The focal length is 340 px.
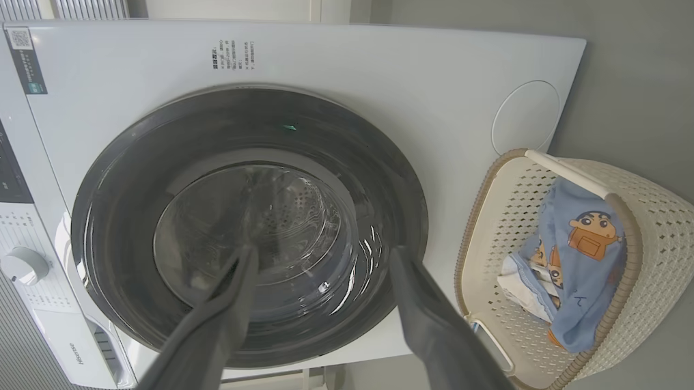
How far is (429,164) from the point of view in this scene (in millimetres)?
500

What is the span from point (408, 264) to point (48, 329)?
0.643 m

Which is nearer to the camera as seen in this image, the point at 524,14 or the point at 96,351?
the point at 96,351

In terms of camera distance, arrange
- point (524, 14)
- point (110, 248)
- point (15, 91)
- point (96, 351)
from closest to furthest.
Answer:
1. point (15, 91)
2. point (110, 248)
3. point (96, 351)
4. point (524, 14)

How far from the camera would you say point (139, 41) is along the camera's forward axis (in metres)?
0.347

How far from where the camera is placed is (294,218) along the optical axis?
0.532m

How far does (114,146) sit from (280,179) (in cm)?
21.4

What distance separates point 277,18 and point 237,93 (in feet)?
3.339

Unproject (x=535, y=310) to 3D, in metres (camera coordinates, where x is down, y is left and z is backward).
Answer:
(0.163, -0.265, -0.490)

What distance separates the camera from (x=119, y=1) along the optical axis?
1.087 m

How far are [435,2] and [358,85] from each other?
0.615 meters

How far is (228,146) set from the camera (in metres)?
0.381

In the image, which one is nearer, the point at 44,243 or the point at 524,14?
the point at 44,243

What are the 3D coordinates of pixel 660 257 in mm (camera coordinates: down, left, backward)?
(59, -293, -333)

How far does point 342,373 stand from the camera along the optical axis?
188.8cm

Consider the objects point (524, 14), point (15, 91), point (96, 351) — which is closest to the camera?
point (15, 91)

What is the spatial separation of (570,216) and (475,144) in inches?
6.30

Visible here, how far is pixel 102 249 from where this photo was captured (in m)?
0.385

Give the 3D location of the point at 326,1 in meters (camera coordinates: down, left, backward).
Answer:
(-0.674, 0.078, -1.237)

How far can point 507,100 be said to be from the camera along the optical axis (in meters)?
0.489

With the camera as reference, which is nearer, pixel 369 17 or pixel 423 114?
pixel 423 114

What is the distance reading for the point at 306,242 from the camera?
55.7 centimetres

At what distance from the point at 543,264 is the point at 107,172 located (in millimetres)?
547
